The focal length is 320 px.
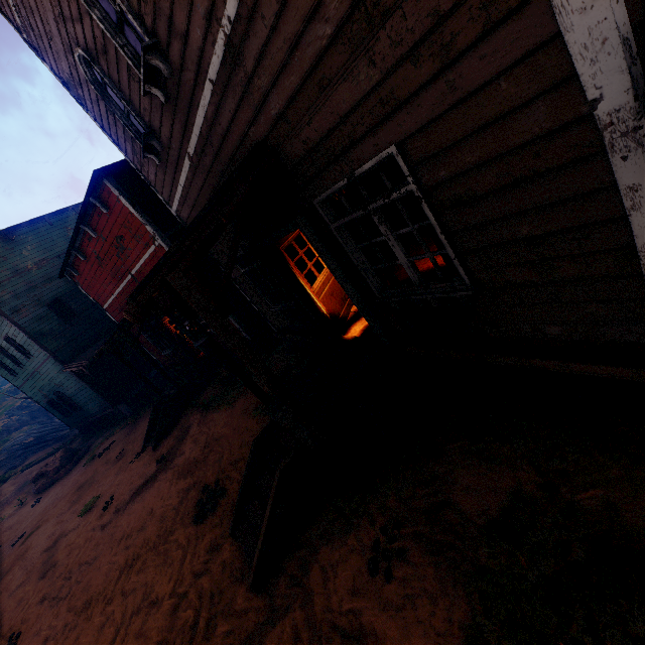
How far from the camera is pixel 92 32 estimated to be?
4566 mm

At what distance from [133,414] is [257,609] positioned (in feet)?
52.0

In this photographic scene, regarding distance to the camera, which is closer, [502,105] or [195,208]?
[502,105]

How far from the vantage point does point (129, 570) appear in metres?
6.38

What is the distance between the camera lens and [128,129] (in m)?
6.03

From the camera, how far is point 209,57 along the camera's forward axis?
3359 millimetres

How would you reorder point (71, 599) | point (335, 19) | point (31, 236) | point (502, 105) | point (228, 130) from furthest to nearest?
point (31, 236), point (71, 599), point (228, 130), point (335, 19), point (502, 105)

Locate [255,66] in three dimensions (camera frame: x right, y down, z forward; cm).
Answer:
(-63, -239, 301)

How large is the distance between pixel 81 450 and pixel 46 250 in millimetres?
11254

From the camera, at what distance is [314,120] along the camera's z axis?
2.98 meters

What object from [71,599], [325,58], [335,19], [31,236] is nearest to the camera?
[335,19]

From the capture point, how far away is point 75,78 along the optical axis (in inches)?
244

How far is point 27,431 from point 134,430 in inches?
1074

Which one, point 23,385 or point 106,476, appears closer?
point 106,476

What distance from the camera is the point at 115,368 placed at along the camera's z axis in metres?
18.3

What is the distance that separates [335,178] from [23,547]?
54.3 feet

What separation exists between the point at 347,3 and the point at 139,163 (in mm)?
6649

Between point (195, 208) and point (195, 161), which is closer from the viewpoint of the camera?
point (195, 161)

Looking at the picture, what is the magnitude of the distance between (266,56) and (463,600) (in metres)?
5.13

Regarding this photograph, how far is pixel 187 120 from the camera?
14.8 ft

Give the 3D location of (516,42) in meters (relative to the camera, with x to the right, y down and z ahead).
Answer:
(1.03, -1.49, 1.71)

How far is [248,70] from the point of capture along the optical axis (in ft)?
10.2

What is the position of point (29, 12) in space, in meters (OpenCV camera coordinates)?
(-5.00, -5.29, 5.51)
